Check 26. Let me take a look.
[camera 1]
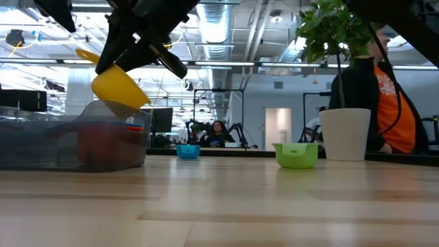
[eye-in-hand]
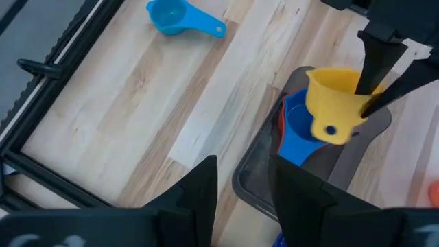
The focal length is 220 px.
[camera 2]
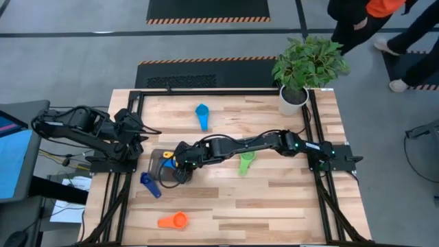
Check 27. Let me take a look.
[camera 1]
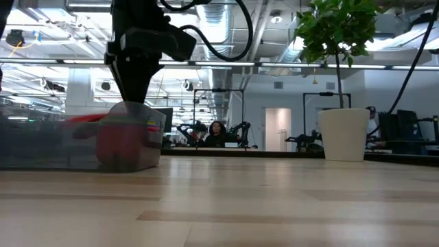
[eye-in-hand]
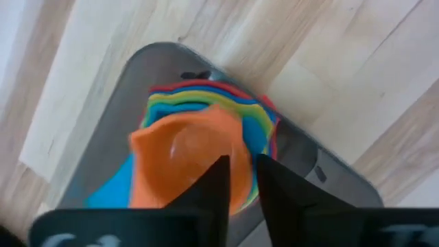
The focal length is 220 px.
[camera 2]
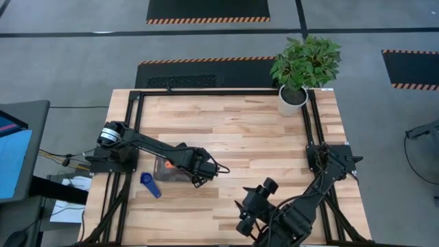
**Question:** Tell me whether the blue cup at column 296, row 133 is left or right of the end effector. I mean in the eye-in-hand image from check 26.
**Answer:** Confirmed: right.

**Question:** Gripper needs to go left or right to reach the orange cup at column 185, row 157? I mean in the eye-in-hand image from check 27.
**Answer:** Left!

